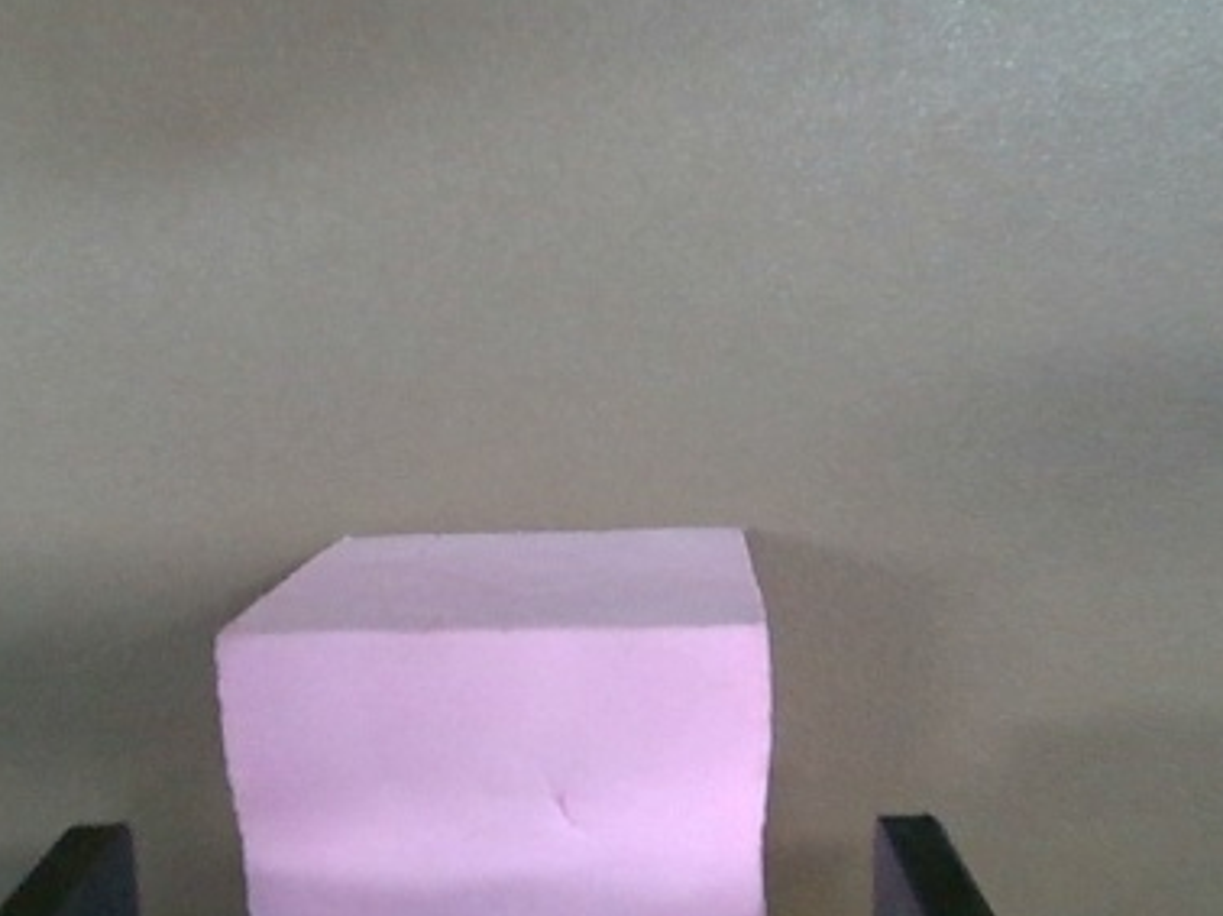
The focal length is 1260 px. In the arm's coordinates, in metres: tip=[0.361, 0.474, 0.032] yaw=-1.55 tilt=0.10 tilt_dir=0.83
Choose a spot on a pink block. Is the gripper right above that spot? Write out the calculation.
Pink block: at (503, 739)
Where the gripper would land: (511, 836)
Error right in the picture ≈ 0.002 m
Error up in the picture ≈ 0.021 m
Picture right, in the arm's axes = (cos(yaw), sin(yaw)) = (cos(-1.55), sin(-1.55)) = (0.021, -1.000)
Picture up, in the arm's axes = (-sin(yaw), cos(yaw)) = (1.000, 0.021)
Move = error right × picture right + error up × picture up = 0.002 × (0.021, -1.000) + 0.021 × (1.000, 0.021) = (0.021, -0.002) m
Goal = tip + move = (0.361, 0.474) + (0.021, -0.002) = (0.382, 0.472) m
Distance to move = √(0.021² + (-0.002)²) = 0.021 m
Lined up (within 0.02 m)? 0.021 ≥ 0.02, so no
